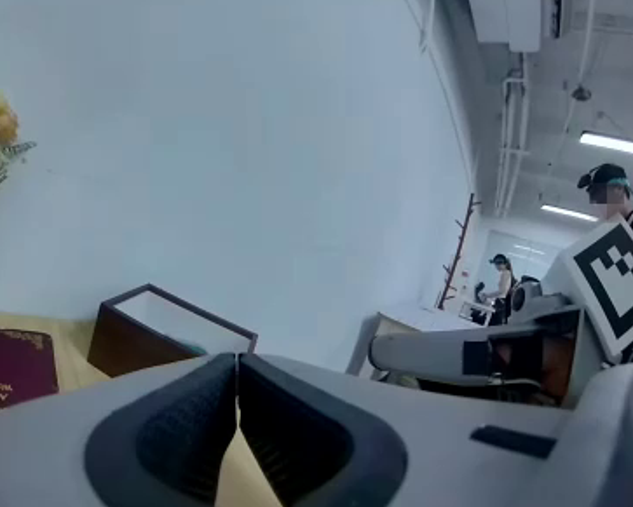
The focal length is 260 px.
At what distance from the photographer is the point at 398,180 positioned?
1.141m

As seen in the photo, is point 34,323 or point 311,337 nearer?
point 34,323

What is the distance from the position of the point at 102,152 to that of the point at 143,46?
0.177 m

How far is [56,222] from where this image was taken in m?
0.237

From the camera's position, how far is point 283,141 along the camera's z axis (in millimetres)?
543

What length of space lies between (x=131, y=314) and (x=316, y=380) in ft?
1.166

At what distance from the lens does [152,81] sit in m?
0.287

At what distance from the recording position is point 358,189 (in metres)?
0.867

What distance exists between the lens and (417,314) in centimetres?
154.4

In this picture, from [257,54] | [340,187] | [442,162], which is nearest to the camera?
[257,54]

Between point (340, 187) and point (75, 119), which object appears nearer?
point (75, 119)

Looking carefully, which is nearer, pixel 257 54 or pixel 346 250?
pixel 257 54

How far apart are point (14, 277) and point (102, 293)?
5.31 inches

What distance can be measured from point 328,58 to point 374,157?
38.7cm

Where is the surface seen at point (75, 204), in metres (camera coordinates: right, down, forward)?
(-0.320, -0.062, 0.253)

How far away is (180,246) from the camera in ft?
1.354

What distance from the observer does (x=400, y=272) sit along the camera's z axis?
1492mm

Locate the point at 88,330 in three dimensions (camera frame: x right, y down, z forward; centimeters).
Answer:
(-33.2, 12.9, 29.4)

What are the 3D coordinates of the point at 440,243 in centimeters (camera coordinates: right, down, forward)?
(103.1, -7.4, 223.0)

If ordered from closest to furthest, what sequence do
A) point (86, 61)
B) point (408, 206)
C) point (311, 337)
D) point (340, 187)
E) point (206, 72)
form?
point (86, 61) → point (206, 72) → point (340, 187) → point (311, 337) → point (408, 206)

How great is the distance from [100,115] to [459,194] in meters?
2.864

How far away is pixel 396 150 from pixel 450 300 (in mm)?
2041

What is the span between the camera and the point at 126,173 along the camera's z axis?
301mm
